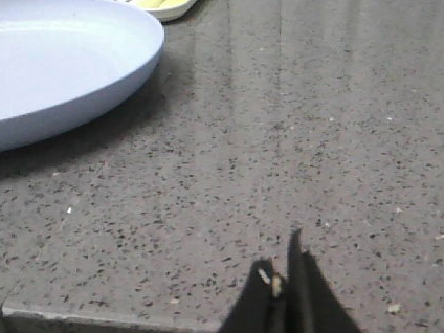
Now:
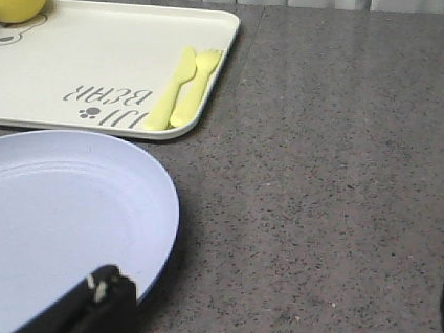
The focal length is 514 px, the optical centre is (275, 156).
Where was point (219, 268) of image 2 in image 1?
[207, 98]
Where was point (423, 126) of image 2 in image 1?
[421, 18]
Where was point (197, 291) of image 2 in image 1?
[183, 112]
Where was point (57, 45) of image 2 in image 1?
out of view
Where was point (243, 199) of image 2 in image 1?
[234, 58]
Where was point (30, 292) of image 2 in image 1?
[0, 109]
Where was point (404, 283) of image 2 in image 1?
[407, 107]
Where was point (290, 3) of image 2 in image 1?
out of view
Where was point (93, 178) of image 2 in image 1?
[76, 38]
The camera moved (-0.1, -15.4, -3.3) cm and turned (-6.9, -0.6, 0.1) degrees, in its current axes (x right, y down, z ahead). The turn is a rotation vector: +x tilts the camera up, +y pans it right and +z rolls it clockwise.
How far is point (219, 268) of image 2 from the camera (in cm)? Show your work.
Same point in image 1: (207, 98)
Lens distortion: small
Corrected for the turn = (207, 98) rotated by (6.9, 0.6, -0.1) degrees = (211, 34)
Parallax in y = 34 - 268 = -234 px
Pixels from centre = 34 - 156 = -122 px
Depth = (focal length * move down - pixels from centre * move ahead) / parallax = (514 * (-15.4) - (-122) * (-3.3)) / (-234) = (-7915.6 - 402.6) / (-234) = -8318.2 / (-234) = 35.5 cm
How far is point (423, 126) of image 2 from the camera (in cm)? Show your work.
Same point in image 1: (421, 18)
Lens distortion: small
Corrected for the turn = (421, 18) rotated by (6.9, 0.6, -0.1) degrees = (433, -52)
Parallax in y = -52 - 126 = -178 px
Pixels from centre = -52 - 156 = -208 px
Depth = (focal length * move down - pixels from centre * move ahead) / parallax = (514 * (-15.4) - (-208) * (-3.3)) / (-178) = (-7915.6 - 686.4) / (-178) = -8602 / (-178) = 48.3 cm
